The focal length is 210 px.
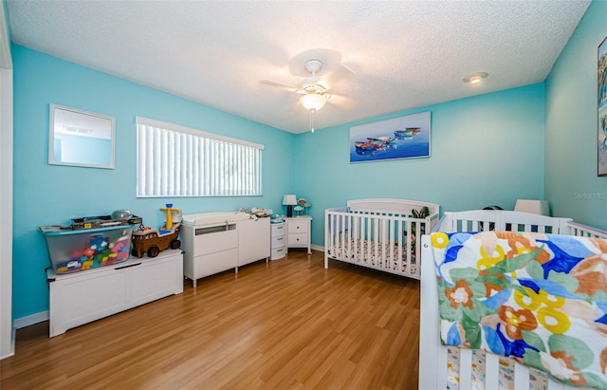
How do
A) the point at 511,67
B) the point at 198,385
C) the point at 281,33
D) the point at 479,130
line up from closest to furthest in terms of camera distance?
the point at 198,385 < the point at 281,33 < the point at 511,67 < the point at 479,130

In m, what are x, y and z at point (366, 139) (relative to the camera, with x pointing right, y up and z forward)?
(1.06, 0.93, 3.52)

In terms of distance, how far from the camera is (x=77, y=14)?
146 centimetres

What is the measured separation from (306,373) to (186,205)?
7.97 feet

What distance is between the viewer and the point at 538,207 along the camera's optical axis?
205cm

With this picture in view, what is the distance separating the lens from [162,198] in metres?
2.62

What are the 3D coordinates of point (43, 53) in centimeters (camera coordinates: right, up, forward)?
(-232, 126, 187)

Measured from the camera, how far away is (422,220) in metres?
2.42

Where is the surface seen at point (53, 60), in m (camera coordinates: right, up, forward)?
(-2.28, 1.23, 1.91)

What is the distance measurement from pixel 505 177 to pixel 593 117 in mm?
1373

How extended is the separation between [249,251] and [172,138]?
6.13 ft

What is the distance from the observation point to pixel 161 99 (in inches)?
102

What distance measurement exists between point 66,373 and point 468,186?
4.09 meters

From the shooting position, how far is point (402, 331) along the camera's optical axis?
1729mm

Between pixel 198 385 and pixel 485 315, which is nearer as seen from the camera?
pixel 485 315

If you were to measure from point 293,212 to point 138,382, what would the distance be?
3275mm

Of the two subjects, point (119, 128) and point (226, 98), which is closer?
point (119, 128)

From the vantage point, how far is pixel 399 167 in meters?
3.23

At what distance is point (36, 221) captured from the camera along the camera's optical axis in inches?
72.8

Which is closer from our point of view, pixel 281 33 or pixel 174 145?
pixel 281 33

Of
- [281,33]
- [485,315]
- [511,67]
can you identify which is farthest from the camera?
[511,67]

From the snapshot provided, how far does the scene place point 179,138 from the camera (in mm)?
2777

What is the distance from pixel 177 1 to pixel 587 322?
2.44m
